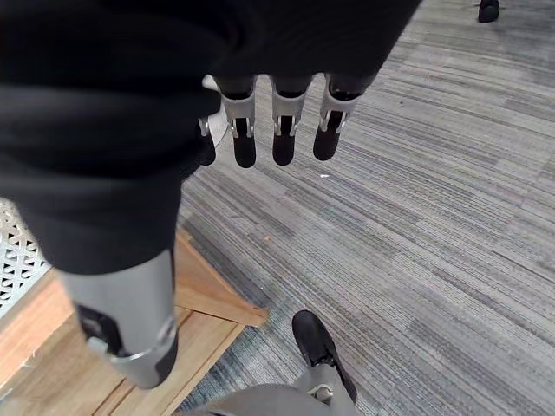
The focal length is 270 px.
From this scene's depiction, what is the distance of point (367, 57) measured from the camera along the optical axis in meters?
0.070

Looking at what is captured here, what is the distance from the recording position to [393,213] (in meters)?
0.660

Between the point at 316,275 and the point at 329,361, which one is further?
the point at 316,275

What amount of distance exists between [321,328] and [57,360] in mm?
438

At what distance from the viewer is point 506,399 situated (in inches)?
17.70

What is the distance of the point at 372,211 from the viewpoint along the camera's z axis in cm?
68.0

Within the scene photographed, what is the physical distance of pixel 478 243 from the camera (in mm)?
570

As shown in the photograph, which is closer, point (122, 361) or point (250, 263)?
point (122, 361)

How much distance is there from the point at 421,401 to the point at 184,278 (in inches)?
18.56

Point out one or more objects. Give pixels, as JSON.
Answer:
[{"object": "grey floor", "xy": [434, 216]}]

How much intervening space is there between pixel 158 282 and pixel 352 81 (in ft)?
0.339

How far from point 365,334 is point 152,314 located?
0.570 m

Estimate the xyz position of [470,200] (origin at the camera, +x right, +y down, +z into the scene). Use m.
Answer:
(0.460, -0.046, 0.613)

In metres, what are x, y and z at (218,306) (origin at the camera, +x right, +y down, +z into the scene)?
(-0.077, 0.145, 0.465)

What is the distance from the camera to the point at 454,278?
0.556 m

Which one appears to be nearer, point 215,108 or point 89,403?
point 215,108

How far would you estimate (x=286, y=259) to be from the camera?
70.1 centimetres

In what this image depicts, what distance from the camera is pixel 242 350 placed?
63.5 centimetres
